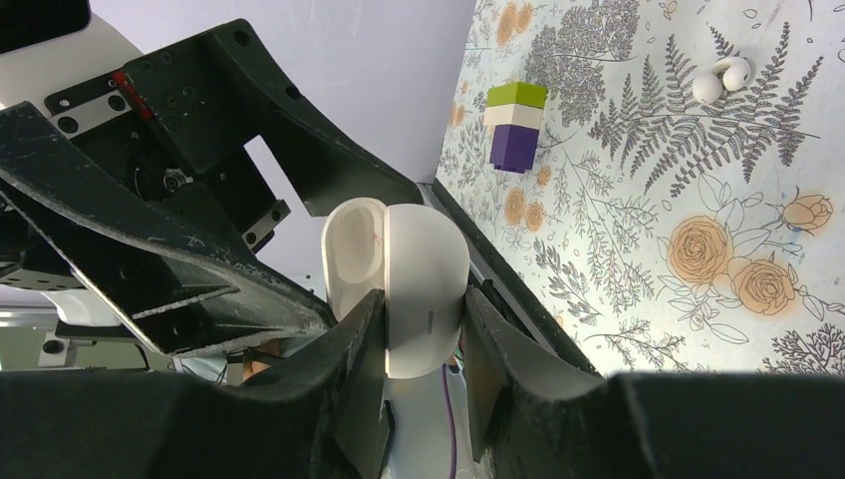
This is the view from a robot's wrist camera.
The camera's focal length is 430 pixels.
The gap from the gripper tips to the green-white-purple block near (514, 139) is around 11.7 inches.
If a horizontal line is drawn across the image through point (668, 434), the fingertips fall above it.
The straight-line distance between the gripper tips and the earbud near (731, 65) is 8.5 inches.
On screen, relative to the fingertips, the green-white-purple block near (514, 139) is higher.
